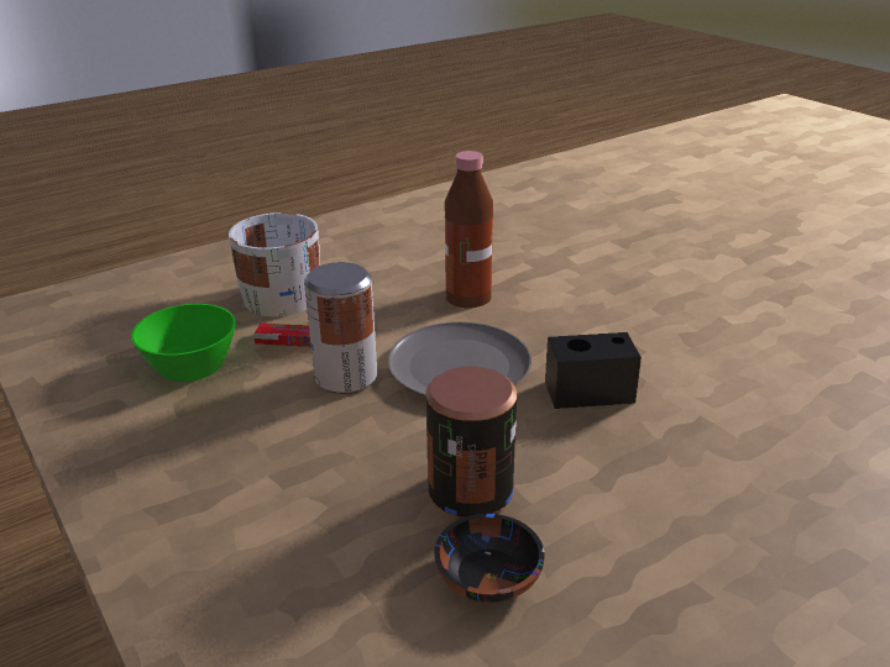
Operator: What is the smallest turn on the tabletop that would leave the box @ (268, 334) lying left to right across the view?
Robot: 7 deg
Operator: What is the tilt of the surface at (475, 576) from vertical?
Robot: 90 deg
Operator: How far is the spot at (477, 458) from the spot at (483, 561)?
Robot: 8.0 centimeters
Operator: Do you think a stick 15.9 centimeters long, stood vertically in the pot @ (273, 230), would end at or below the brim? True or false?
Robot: false
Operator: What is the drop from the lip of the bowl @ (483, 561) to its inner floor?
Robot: 2.1 centimeters
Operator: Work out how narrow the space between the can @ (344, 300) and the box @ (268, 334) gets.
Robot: 3.6 centimeters
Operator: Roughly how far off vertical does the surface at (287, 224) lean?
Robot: 0 deg
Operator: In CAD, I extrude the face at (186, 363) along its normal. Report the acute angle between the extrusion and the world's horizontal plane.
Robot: 22 deg
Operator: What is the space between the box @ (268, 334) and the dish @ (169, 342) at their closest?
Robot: 3.0 centimeters
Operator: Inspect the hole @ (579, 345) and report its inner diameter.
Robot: 2.4 centimeters
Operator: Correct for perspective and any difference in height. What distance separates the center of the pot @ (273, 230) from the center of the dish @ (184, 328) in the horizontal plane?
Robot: 16.6 centimeters
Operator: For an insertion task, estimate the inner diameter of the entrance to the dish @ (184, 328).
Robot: 10.2 centimeters
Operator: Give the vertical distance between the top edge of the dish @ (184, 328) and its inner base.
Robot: 3.8 centimeters
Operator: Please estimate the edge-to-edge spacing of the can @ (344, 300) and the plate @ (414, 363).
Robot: 1.2 centimeters
